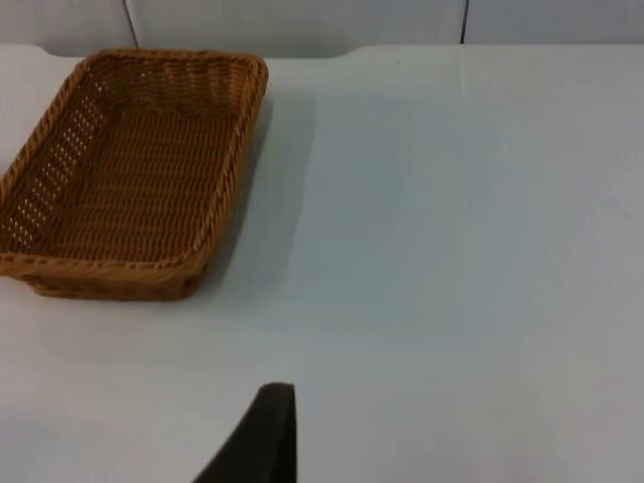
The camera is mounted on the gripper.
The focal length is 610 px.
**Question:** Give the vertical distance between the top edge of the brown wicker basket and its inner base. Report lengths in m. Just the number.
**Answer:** 0.055

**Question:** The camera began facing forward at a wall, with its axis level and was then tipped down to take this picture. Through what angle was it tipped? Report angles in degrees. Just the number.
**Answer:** 47

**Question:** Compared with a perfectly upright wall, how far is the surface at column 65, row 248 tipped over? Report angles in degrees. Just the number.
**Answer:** 88

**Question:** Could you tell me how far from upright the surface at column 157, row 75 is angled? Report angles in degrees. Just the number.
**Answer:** 12

